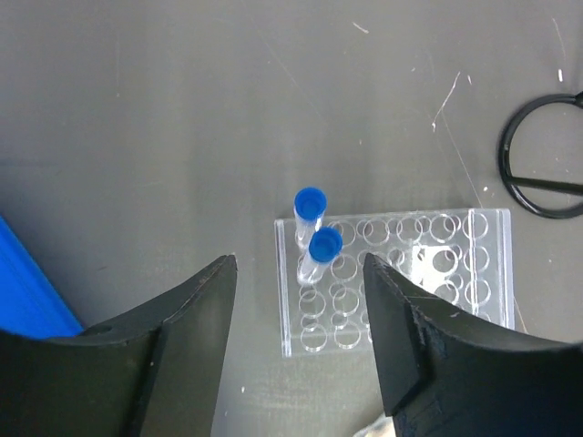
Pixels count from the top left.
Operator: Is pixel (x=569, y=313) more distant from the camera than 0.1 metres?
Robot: Yep
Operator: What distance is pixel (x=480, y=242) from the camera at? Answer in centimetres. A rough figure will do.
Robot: I'd estimate 20 centimetres.
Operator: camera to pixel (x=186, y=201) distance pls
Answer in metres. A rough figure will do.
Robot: About 0.22 metres.
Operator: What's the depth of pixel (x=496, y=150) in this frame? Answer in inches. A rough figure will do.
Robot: Depth: 9 inches.
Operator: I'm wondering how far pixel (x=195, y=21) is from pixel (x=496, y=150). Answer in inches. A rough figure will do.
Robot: ~8 inches
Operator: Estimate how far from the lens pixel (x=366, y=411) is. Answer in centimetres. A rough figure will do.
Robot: Pixel (x=366, y=411) sits about 23 centimetres away.
